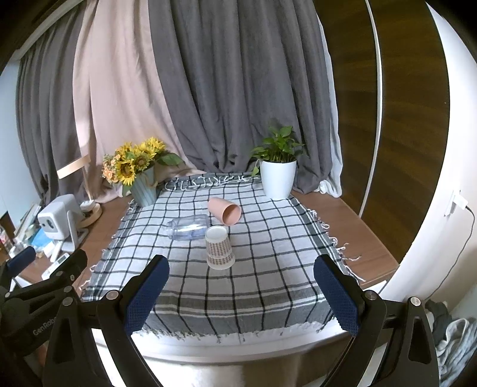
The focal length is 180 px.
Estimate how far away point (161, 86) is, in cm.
61.4
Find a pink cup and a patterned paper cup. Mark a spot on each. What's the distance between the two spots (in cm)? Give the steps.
Pink cup: at (224, 210), depth ≈ 54.0 cm
Patterned paper cup: at (221, 257), depth ≈ 41.2 cm
Gap in the image plane ≈ 10.5 cm
Depth gap = 54.0 − 41.2 = 12.8 cm
Total distance = √(gap in the image plane² + depth gap²) = √(10.5² + 12.8²) = 16.6 cm
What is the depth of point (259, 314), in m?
0.333
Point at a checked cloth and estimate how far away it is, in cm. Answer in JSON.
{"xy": [269, 289], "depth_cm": 36.9}
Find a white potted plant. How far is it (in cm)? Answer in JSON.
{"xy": [280, 149], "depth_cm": 62.0}
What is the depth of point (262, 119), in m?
0.694
